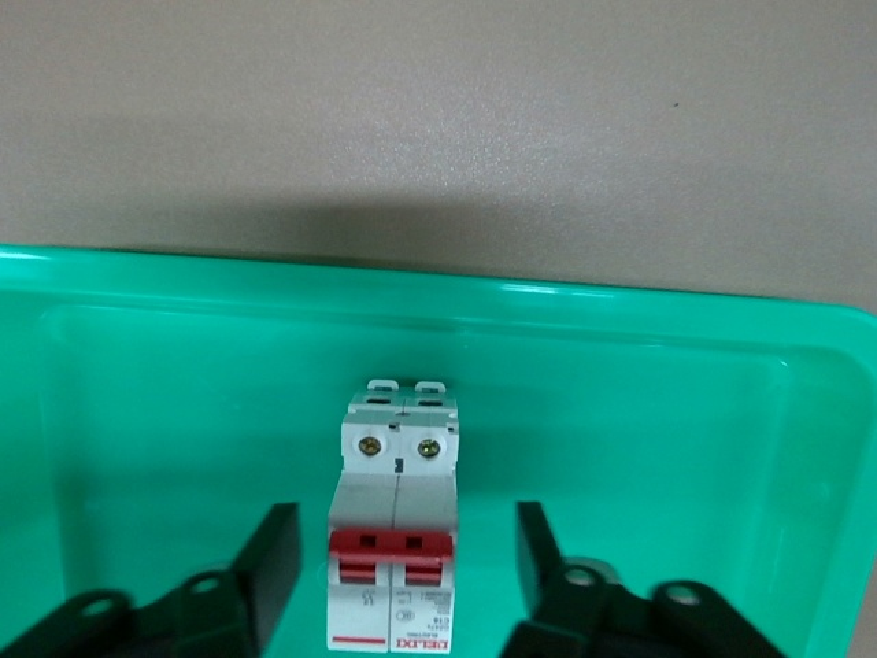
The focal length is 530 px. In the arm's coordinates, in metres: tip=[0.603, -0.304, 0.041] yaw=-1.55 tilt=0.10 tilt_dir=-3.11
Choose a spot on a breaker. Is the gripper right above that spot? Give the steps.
Breaker: pixel (395, 555)
Where the gripper would land: (406, 524)
Error right in the image ~ -0.002 m
Error up in the image ~ 0.007 m, ignoring height (the point only appears below the landing spot because of the viewpoint)
Image right, in the arm's axes = (cos(yaw), sin(yaw)) = (cos(-1.55), sin(-1.55)) = (0.021, -1.000)
Image up, in the arm's axes = (-sin(yaw), cos(yaw)) = (1.000, 0.021)
Move = error right * image right + error up * image up = -0.002 * (0.021, -1.000) + 0.007 * (1.000, 0.021) = (0.007, 0.002) m
New position = tip + move = (0.603, -0.304) + (0.007, 0.002) = (0.610, -0.302) m
Distance to move = sqrt(0.007**2 + 0.002**2) = 0.007 m
Lined up (within 0.02 m)? 0.007 < 0.02, so yes
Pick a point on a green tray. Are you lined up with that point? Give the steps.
Green tray: pixel (658, 315)
Where the gripper would land: (406, 524)
Error right in the image ~ 0.082 m
Error up in the image ~ 0.060 m
Image right, in the arm's axes = (cos(yaw), sin(yaw)) = (cos(-1.55), sin(-1.55)) = (0.021, -1.000)
Image up, in the arm's axes = (-sin(yaw), cos(yaw)) = (1.000, 0.021)
Move = error right * image right + error up * image up = 0.082 * (0.021, -1.000) + 0.060 * (1.000, 0.021) = (0.062, -0.081) m
New position = tip + move = (0.603, -0.304) + (0.062, -0.081) = (0.665, -0.385) m
Distance to move = sqrt(0.062**2 + (-0.081)**2) = 0.102 m
Lined up (within 0.02 m)? 0.102 >= 0.02, so no
